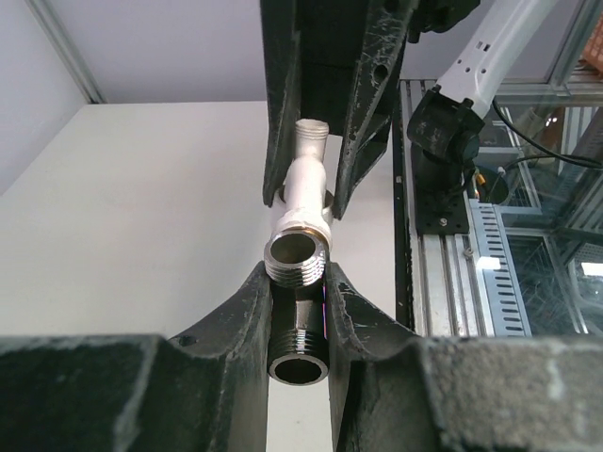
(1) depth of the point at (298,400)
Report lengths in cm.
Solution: 39.3cm.
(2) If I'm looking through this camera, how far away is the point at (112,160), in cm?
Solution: 70.3cm.
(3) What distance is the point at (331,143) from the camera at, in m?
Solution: 0.674m.
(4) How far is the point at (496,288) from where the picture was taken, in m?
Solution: 0.454m.
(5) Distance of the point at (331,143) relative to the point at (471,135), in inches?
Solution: 10.8in.
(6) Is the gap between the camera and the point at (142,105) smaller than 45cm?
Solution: No.
